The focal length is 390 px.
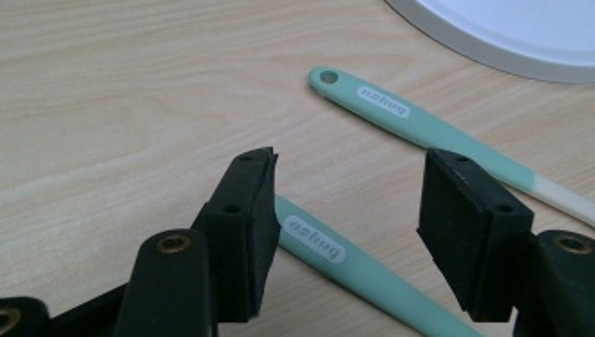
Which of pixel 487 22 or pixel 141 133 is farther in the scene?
pixel 487 22

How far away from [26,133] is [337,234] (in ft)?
0.402

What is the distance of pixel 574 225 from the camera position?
0.156m

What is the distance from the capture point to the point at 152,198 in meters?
0.146

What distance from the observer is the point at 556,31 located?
197 mm

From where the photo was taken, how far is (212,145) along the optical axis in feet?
0.520

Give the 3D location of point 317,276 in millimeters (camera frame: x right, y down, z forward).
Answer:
(7, 38, 137)

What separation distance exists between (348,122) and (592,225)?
114 mm

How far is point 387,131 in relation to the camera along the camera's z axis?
17.0 cm

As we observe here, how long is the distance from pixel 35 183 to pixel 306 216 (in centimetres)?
9.7

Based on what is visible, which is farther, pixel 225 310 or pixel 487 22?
pixel 487 22

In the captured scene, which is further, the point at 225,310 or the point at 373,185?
the point at 373,185

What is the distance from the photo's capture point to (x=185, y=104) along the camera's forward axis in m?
0.167

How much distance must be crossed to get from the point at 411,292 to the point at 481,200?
0.210 ft

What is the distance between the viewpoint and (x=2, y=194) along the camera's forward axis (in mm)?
142

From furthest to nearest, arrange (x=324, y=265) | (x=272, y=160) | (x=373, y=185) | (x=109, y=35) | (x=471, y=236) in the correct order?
1. (x=109, y=35)
2. (x=373, y=185)
3. (x=324, y=265)
4. (x=272, y=160)
5. (x=471, y=236)

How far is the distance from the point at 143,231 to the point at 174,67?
74mm

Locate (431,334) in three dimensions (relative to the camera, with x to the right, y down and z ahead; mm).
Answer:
(45, 56, 127)

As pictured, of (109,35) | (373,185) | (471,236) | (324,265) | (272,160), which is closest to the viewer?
(471,236)

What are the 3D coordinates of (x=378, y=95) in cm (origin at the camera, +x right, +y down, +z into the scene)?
(3.5, -3.1, 16.8)

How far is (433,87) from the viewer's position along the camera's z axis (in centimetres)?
18.4

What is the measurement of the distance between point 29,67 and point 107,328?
14.2cm

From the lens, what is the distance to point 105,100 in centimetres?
16.4
